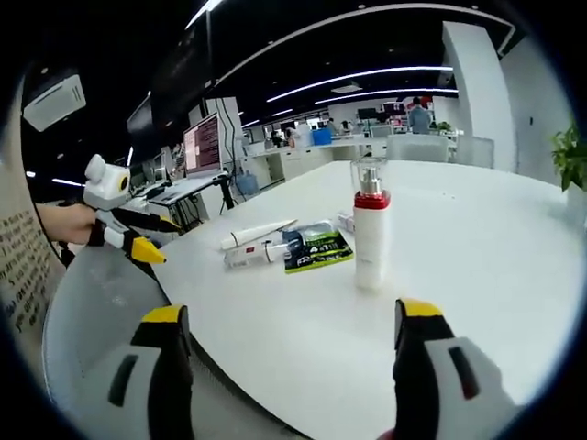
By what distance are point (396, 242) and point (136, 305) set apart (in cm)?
48.3

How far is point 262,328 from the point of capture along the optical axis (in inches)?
8.22

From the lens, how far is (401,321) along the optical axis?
0.071 m

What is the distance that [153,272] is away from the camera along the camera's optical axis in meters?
0.376

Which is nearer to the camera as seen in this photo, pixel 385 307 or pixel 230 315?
pixel 385 307

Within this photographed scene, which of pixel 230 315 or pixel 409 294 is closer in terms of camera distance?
pixel 409 294

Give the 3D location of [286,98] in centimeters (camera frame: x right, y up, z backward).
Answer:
(-14.3, 346.1, -471.5)

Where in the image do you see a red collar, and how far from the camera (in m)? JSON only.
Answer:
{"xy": [371, 200], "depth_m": 0.180}

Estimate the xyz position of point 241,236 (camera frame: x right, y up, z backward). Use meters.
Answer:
(-0.109, -0.037, -0.411)

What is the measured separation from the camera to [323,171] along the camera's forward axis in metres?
0.967

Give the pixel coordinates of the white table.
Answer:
(478, 274)

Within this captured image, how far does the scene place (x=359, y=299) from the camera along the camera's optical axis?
221 millimetres

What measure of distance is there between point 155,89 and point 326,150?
97.61 inches

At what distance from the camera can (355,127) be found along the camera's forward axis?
4.536 m

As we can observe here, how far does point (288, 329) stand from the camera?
20.2 centimetres

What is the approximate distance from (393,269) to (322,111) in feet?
18.910

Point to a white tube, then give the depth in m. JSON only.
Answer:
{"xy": [255, 234], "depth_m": 0.427}

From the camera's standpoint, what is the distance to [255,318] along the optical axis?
22.6cm

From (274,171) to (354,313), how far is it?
398.9 centimetres

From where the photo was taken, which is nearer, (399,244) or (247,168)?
(399,244)
